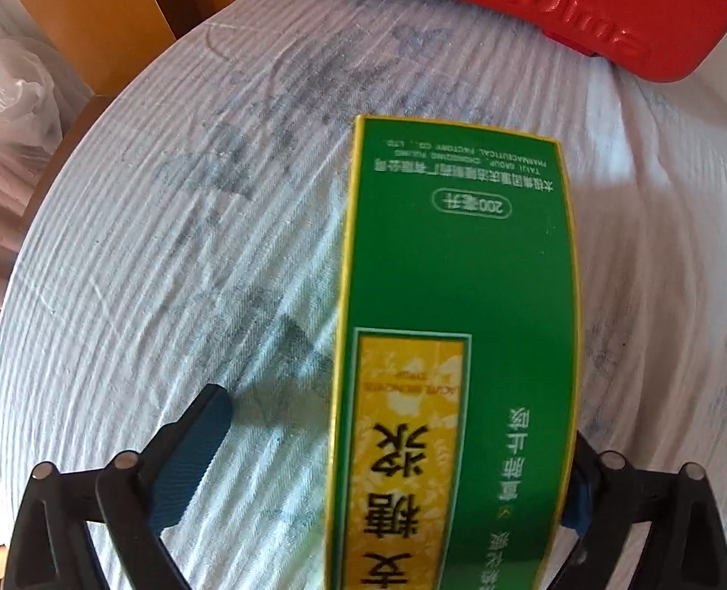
(1) Estimate the distance from the camera to the spot at (x=172, y=232).
Solution: 4.3 inches from the camera.
(2) So how far away from us is the white striped cloth at (x=172, y=248) in this picture?
Solution: The depth is 4.3 inches.
(3) What's the distance to the spot at (x=594, y=216) from the camera position?
Solution: It's roughly 4.3 inches from the lens.
(4) What's the range from the camera to the spot at (x=525, y=491)?
Solution: Depth: 2.1 inches.
(5) What's the camera's distance to the spot at (x=489, y=561)?
Solution: Close to 2.0 inches.
